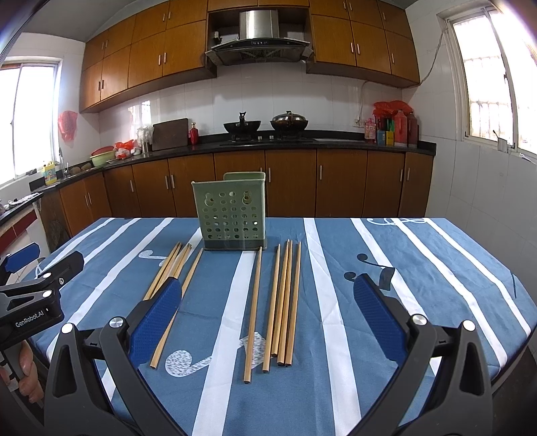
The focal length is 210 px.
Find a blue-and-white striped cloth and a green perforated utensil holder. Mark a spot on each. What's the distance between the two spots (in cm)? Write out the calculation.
Blue-and-white striped cloth: pixel (327, 361), depth ≈ 18.4 cm
Green perforated utensil holder: pixel (230, 206), depth ≈ 37.2 cm
Difference in the image plane ≈ 22.5 cm
Depth difference = 37.2 − 18.4 = 18.8 cm
Straight-line distance = √(difference in the image plane² + depth difference²) = √(22.5² + 18.8²) = 29.3 cm
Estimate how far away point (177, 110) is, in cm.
179.8
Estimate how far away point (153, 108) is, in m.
1.77
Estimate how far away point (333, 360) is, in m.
0.18
